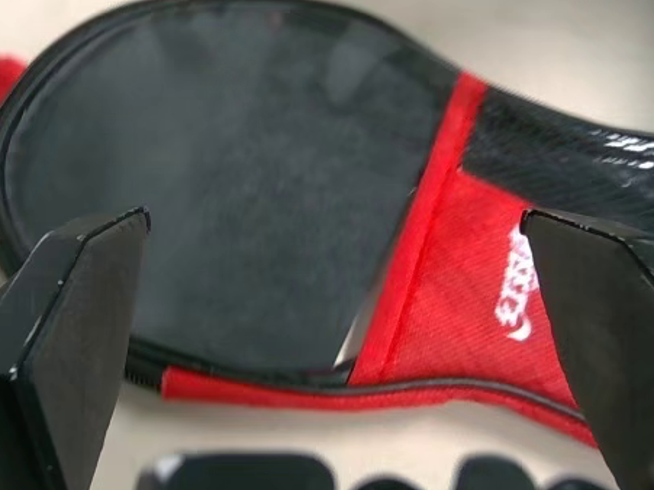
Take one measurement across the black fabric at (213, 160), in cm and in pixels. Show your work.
Actual size ≈ 13.4 cm
Edge pixels: (44, 88), (393, 237)
Size in pixels = sqrt((393 - 44)^2 + (237 - 88)^2) = 379 px
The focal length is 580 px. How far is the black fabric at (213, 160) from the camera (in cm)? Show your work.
Distance = focal length * actual size / size in pixels = 580 * 13.4 / 379 = 20.5 cm
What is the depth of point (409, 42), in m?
0.24
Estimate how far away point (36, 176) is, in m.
0.19
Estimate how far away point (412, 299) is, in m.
0.18
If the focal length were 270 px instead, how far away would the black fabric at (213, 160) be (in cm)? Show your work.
Distance = focal length * actual size / size in pixels = 270 * 13.4 / 379 = 9.5 cm
